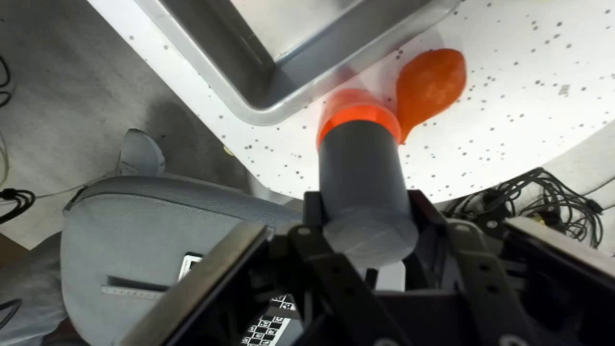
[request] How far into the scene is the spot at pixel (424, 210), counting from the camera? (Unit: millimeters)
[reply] About 146 mm
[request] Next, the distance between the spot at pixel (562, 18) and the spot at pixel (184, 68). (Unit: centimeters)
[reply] About 25.9 cm
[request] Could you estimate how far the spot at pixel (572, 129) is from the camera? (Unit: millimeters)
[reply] About 286 mm
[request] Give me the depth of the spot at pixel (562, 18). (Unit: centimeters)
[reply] About 23.3 cm
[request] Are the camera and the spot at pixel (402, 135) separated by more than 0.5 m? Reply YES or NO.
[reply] NO
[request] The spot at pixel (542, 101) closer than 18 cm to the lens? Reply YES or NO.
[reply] NO
